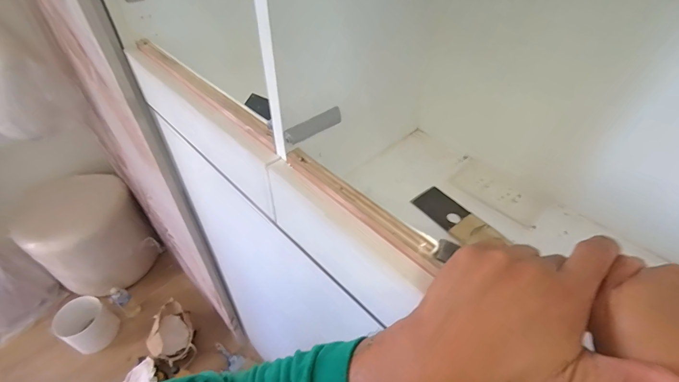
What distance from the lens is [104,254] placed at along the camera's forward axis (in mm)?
1537

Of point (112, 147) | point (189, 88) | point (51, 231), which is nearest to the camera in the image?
point (189, 88)

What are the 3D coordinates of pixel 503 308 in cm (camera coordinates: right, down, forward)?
(10.8, 7.7, 21.7)

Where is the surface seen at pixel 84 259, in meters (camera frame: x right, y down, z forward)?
(-1.174, 0.318, 1.520)

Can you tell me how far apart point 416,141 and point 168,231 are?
1.140 m

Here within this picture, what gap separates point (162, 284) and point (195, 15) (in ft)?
4.503

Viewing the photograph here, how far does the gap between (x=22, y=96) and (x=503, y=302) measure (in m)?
1.118

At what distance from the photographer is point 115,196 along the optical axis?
140.1 cm

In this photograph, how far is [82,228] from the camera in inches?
55.68

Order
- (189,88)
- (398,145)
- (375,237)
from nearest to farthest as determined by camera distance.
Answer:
1. (375,237)
2. (398,145)
3. (189,88)

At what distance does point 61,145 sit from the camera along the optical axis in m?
1.062

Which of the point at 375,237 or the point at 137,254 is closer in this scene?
the point at 375,237

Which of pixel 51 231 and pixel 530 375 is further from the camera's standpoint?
pixel 51 231

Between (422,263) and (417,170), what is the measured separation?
248 mm

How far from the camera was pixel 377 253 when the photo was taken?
30.3cm

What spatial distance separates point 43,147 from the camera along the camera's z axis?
106.0cm

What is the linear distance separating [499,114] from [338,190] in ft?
1.044

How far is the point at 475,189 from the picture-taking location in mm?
476

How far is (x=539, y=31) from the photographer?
428mm

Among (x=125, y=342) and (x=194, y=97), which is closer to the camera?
(x=194, y=97)

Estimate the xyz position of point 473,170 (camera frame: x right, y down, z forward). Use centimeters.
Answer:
(20.4, -3.1, 50.2)

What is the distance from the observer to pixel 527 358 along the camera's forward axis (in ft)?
0.650

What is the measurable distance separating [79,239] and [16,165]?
419 millimetres
